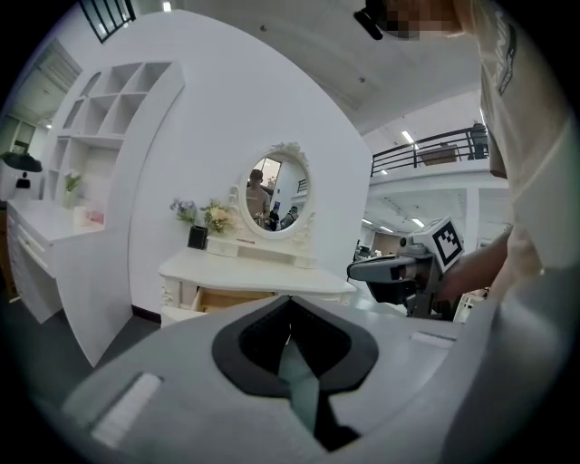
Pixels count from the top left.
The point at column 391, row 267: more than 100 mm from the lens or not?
yep

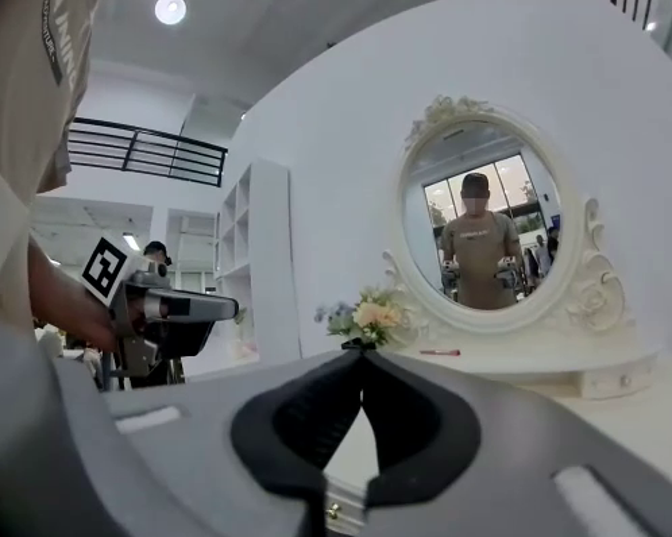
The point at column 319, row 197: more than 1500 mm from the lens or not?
nope

